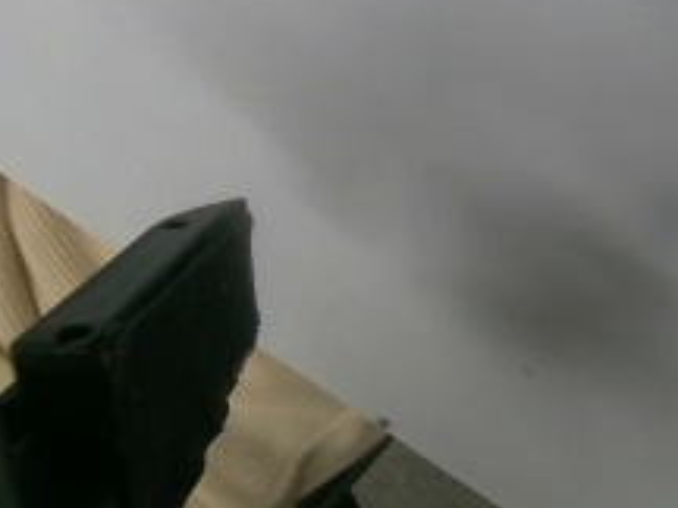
Prompt: How far does the surface at <76, 32> lie from the point of view of this shot, in centimetres?
Response: 13.9

Prompt: Distance of the surface at <271, 249> from the lens, in centimetres?
Response: 14.2

Prompt: Of the surface at <183, 167> and the surface at <142, 446>, is the latter farther from the camera? (Y/N)
Response: N.

